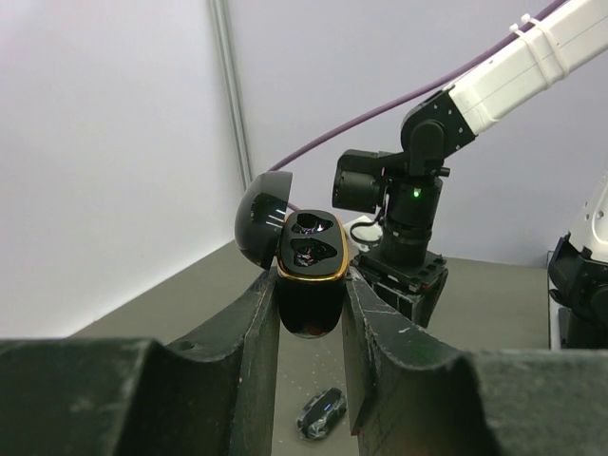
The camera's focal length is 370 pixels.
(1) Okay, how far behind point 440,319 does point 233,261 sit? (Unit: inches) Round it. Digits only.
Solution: 11
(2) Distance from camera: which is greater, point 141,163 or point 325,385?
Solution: point 141,163
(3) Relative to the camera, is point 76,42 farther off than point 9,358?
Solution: yes
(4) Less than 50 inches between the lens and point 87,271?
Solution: yes
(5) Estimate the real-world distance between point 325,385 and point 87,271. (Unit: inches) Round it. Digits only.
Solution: 20
